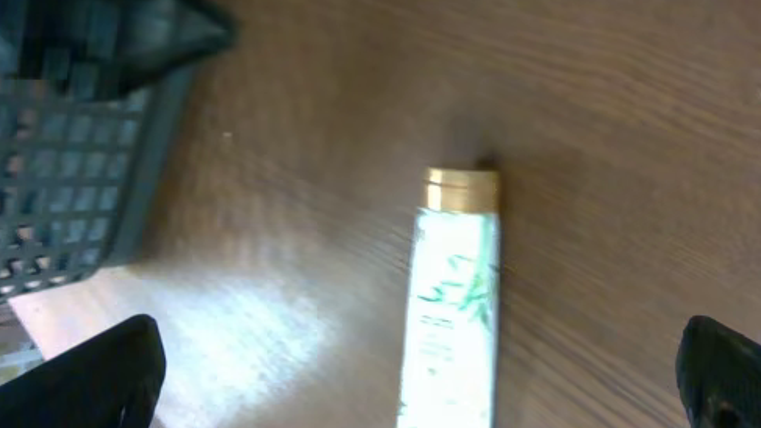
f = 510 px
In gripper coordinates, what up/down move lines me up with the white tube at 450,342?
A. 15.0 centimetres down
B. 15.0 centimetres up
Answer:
A
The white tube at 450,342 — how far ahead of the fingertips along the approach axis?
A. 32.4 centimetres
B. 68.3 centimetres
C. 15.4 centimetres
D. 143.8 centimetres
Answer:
C
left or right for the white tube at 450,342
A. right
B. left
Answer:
A
